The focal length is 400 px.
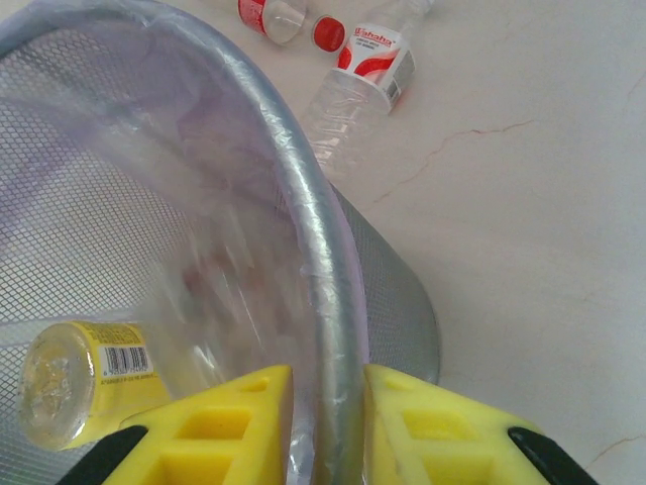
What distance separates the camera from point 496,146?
1.120 feet

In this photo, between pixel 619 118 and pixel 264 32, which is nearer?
pixel 619 118

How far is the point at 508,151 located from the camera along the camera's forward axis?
337 mm

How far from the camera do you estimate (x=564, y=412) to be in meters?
0.282

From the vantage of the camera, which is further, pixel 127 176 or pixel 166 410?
pixel 127 176

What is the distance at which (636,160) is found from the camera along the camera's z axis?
296mm

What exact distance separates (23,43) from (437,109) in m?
0.317

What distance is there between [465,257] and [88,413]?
0.284 metres

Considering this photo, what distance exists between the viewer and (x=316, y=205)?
0.083 m

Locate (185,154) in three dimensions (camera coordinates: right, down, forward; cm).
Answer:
(-7.7, -5.0, 22.4)

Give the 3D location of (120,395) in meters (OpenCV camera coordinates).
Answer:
(-0.107, 0.082, 0.211)

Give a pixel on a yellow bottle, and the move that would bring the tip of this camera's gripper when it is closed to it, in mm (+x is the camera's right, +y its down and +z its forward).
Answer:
[81, 379], offset (-124, 37, 108)

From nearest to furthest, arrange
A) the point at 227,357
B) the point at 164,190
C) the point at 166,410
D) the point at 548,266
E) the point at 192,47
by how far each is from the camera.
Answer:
the point at 166,410
the point at 192,47
the point at 164,190
the point at 227,357
the point at 548,266

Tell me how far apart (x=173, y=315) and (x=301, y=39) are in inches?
13.69

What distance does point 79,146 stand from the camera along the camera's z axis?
0.209 m

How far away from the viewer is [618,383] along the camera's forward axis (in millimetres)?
273

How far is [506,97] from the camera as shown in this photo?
34.7cm

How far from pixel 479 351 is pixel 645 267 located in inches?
5.13
